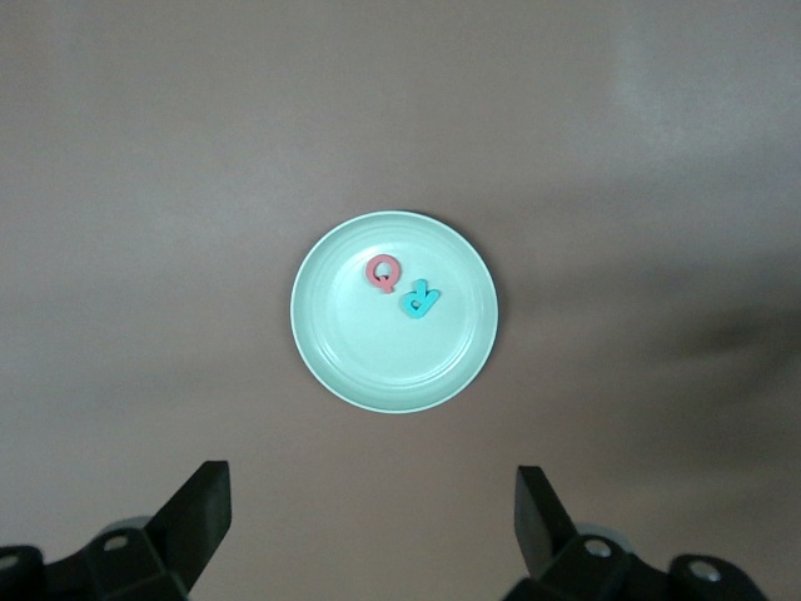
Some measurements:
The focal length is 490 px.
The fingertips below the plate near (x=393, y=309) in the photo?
yes

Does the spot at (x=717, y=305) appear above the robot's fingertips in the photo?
yes

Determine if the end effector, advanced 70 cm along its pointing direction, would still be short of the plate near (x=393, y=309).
no

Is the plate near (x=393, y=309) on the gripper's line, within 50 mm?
yes

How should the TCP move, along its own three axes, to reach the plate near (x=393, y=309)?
left 0.1 cm, up 3.0 cm, forward 32.6 cm

